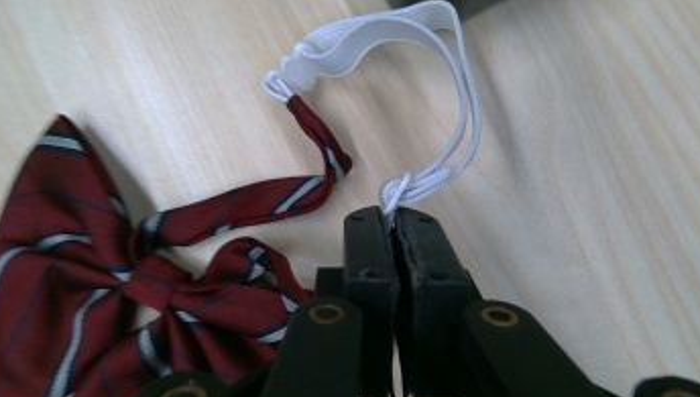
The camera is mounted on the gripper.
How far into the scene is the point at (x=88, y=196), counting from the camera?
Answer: Looks like 5.5 inches.
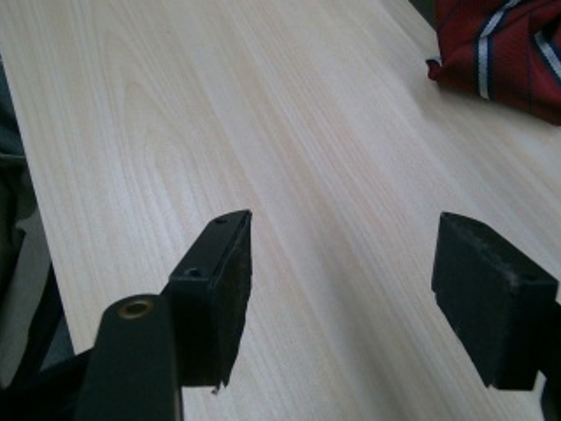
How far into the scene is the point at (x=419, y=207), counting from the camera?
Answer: Looks like 6.7 inches.
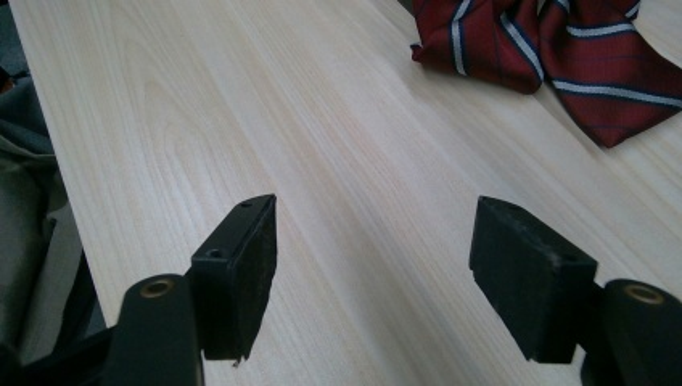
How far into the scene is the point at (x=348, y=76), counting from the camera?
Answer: Looks like 8.0 inches.
